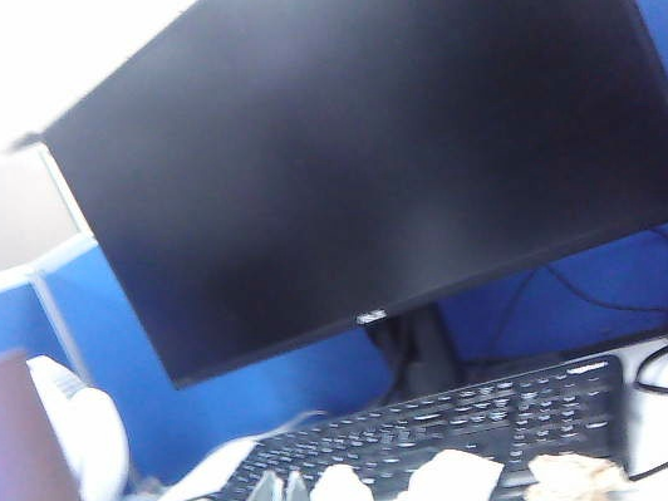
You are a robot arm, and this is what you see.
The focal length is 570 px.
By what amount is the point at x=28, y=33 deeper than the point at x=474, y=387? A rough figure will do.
About 2484mm

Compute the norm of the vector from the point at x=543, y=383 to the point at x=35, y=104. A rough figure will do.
About 3921mm

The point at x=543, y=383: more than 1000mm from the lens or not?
No

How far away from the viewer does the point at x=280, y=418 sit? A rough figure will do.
About 839mm

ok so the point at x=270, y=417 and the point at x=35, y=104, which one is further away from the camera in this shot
The point at x=35, y=104

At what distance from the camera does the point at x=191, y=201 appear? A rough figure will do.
About 621mm

